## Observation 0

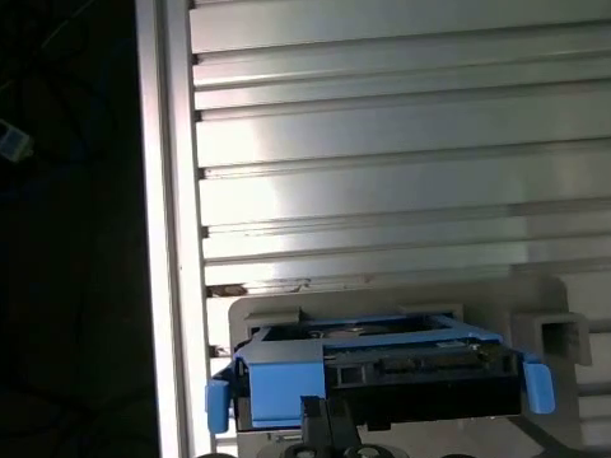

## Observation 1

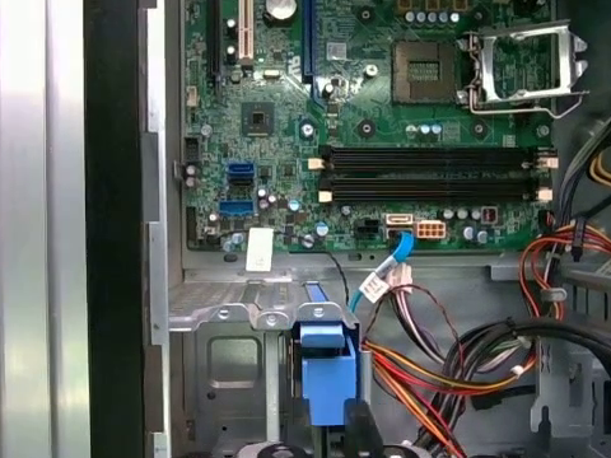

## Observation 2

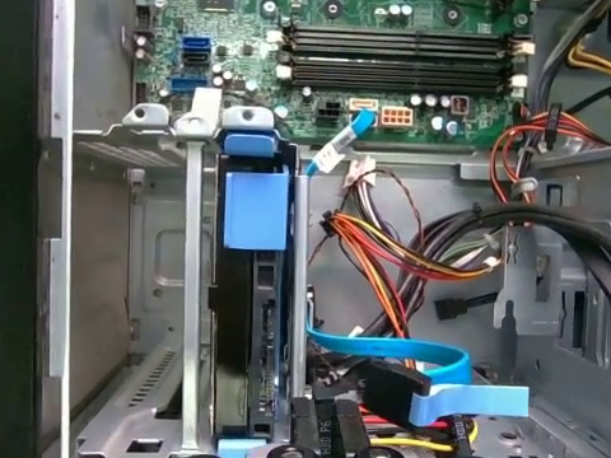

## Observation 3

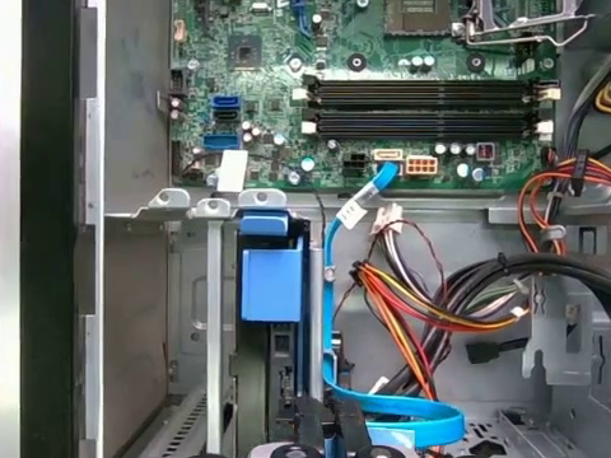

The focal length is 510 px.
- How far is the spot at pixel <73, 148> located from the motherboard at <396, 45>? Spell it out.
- Nine inches
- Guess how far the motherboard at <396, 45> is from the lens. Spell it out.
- Thirteen inches
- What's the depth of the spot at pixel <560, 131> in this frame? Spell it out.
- Thirteen inches
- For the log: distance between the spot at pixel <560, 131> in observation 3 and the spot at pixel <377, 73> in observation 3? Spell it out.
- Five inches
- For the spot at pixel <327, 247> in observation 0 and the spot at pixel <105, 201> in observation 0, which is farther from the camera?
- The spot at pixel <105, 201> in observation 0
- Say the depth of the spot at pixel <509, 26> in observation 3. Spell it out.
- Twelve inches
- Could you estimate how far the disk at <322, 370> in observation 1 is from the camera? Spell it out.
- Eight inches
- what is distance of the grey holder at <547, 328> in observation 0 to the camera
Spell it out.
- Twelve inches
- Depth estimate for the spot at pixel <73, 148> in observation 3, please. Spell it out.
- Seven inches
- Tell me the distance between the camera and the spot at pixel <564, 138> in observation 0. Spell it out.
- Thirteen inches
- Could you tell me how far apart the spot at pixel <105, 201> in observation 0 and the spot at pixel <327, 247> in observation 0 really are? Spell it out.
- Thirty-eight inches
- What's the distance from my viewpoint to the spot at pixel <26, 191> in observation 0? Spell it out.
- Forty-six inches
